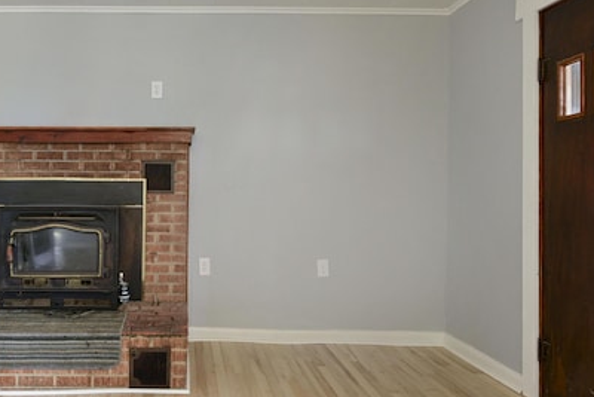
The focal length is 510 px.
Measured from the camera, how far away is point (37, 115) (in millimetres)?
3309

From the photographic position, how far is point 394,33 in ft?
11.6

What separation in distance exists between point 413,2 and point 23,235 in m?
2.88

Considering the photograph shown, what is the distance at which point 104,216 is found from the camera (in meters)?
3.11

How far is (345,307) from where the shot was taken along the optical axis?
11.7 feet

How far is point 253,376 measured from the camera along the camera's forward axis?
287 centimetres

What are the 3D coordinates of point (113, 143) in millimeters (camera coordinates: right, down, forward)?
(-1179, -354, 3193)

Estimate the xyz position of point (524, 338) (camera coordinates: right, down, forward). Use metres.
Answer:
(1.17, 0.72, 2.76)

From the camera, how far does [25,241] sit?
2.99 metres

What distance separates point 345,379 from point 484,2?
7.68 feet

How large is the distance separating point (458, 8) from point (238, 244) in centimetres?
213

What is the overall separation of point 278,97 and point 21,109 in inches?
68.4

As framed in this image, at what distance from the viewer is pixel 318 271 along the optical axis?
3539 mm

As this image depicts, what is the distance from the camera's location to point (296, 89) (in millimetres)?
3497

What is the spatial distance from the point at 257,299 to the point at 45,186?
5.15ft

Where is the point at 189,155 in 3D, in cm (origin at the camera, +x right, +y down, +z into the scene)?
(-73, -29, 339)

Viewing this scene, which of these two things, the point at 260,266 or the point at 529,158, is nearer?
the point at 529,158

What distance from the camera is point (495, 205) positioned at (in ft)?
9.95

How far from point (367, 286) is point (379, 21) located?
1804 millimetres

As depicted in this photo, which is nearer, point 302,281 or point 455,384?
point 455,384

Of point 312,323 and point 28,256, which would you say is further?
point 312,323
